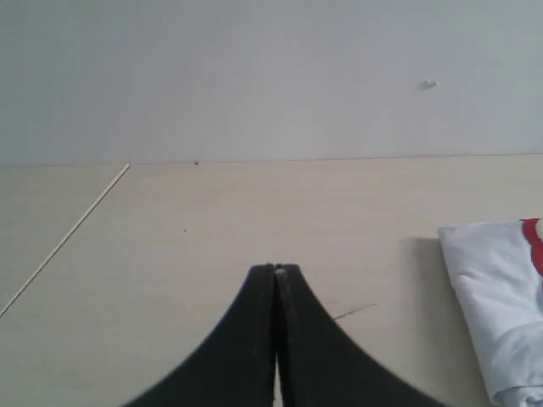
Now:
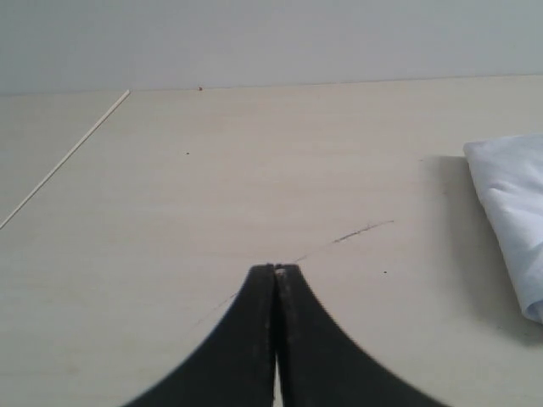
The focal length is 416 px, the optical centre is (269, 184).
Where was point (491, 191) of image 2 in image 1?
[461, 277]
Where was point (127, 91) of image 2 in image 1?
[127, 164]
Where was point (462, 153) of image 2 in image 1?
[437, 236]
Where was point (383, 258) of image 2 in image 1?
[367, 342]
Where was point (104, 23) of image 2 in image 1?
[109, 105]
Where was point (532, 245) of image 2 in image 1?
[497, 334]
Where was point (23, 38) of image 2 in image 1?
[31, 116]
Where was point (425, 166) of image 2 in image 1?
[403, 248]
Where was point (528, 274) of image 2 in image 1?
[494, 363]
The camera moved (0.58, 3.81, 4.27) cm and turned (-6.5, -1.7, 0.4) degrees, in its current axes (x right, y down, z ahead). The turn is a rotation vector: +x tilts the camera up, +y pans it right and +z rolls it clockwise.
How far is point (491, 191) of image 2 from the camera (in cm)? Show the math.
Same point in image 1: (461, 277)
Lens distortion: small
With the camera's turn undone = (461, 277) rotated by (6.5, 1.7, -0.4) degrees = (473, 228)
Parallax in y = 228 - 191 = 37 px
Pixels from centre = 228 - 184 = 44 px
Depth = (focal length * move down - pixels from centre * move ahead) / parallax = (416 * 3.81 - 44 * 4.27) / 37 = (1584.96 - 187.88) / 37 = 1397.08 / 37 = 37.8 cm
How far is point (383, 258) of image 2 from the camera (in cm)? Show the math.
Same point in image 1: (367, 342)
Lens distortion: small
With the camera's turn undone = (367, 342) rotated by (6.5, 1.7, -0.4) degrees = (377, 290)
Parallax in y = 290 - 258 = 32 px
Pixels from centre = 290 - 184 = 106 px
Depth = (focal length * move down - pixels from centre * move ahead) / parallax = (416 * 3.81 - 106 * 4.27) / 32 = (1584.96 - 452.62) / 32 = 1132.34 / 32 = 35.4 cm
